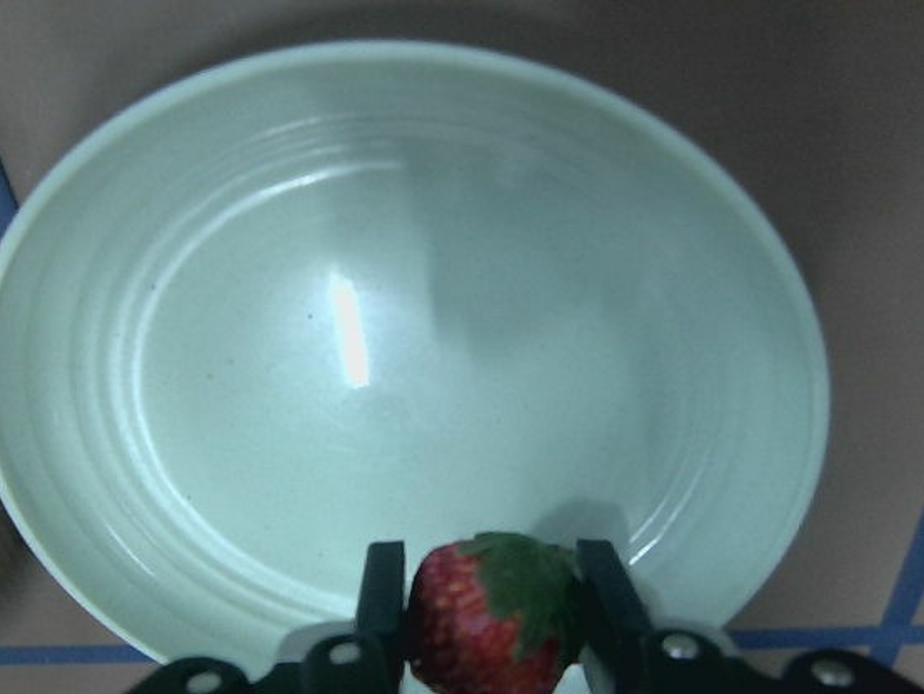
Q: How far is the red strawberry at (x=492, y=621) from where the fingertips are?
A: 2.2 cm
